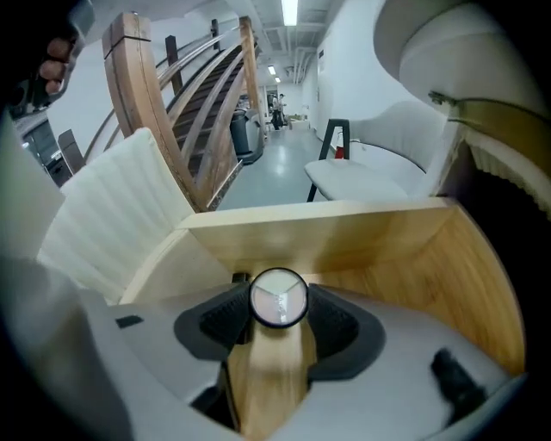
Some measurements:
Work out whether the surface at x=300, y=115 or the surface at x=227, y=195 is the more distant one.

the surface at x=300, y=115

Work out whether the surface at x=370, y=214 or the surface at x=340, y=272 is the more distant one.

the surface at x=340, y=272

Work out whether the surface at x=227, y=158 or the surface at x=359, y=259 is the more distant one.

the surface at x=227, y=158

What is the true 3D distance from the surface at x=370, y=214 to the surface at x=227, y=158?

148.9 centimetres

